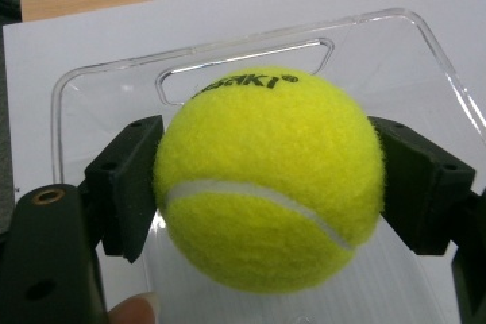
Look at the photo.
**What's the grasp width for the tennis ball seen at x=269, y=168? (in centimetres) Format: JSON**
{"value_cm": 6.8}

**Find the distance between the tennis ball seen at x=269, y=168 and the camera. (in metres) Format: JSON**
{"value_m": 0.070}

